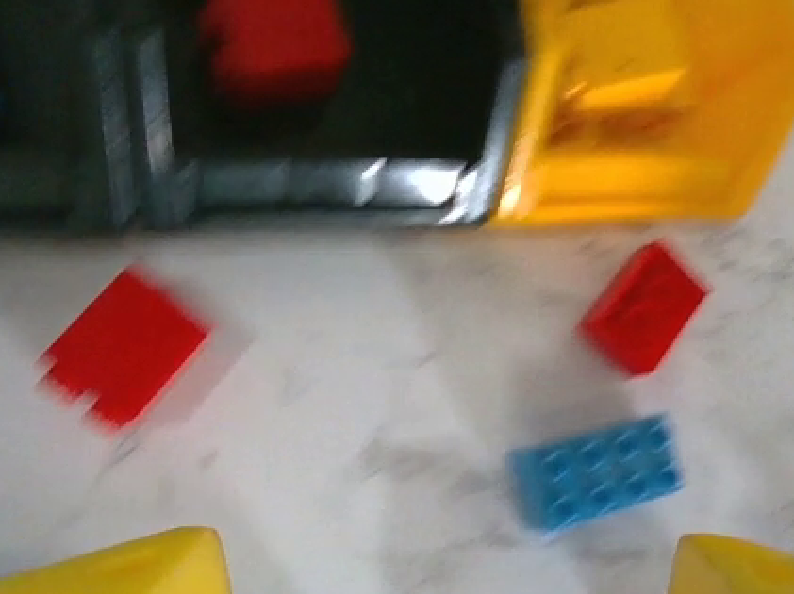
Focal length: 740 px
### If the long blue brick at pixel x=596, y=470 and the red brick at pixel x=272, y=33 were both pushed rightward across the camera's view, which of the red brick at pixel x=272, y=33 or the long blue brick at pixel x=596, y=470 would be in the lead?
The long blue brick

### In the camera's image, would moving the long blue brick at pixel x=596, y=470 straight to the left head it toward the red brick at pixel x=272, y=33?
Yes

